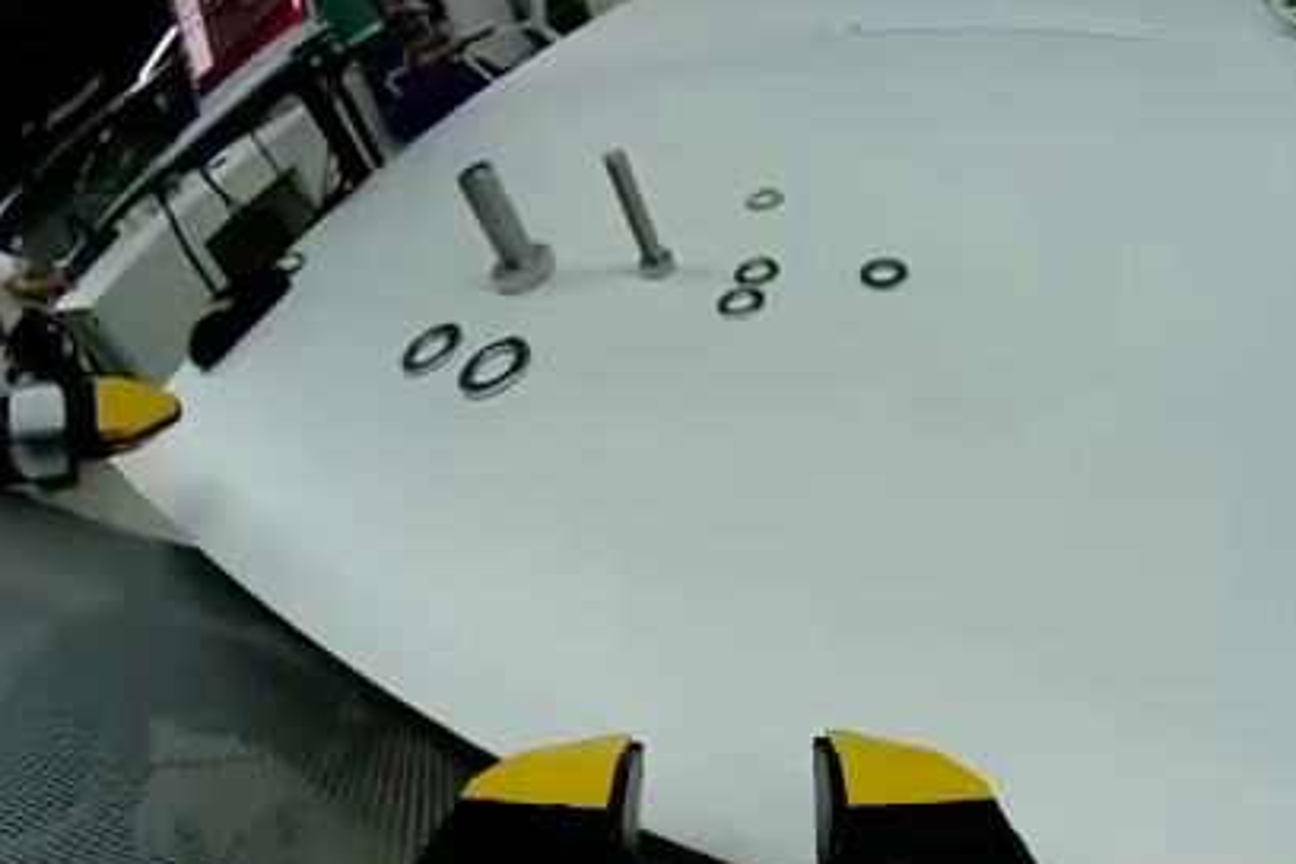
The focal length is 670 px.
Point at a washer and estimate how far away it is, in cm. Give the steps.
Pixel: (500, 366)
Edges: (462, 393), (529, 343)
Apparent span = sqrt((529 - 462)**2 + (393 - 343)**2) = 84 px
Actual span ~ 3.6 cm
Distance = focal length * actual span / apparent span = 670 * 3.6 / 84 = 28.7 cm
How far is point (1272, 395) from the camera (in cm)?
15.7
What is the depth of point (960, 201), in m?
0.269
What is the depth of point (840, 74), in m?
0.415
